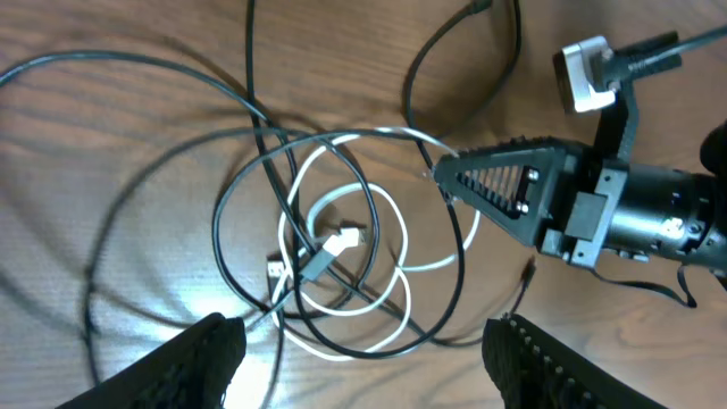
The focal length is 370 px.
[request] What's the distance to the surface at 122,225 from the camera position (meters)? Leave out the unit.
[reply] 0.240
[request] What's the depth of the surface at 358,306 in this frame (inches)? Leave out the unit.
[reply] 12.8
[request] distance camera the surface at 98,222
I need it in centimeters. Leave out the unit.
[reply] 23.4
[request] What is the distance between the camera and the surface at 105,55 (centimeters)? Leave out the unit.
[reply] 22.0
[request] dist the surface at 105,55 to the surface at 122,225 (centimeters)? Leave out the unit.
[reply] 10.6
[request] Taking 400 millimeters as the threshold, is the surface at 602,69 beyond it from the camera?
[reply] No.
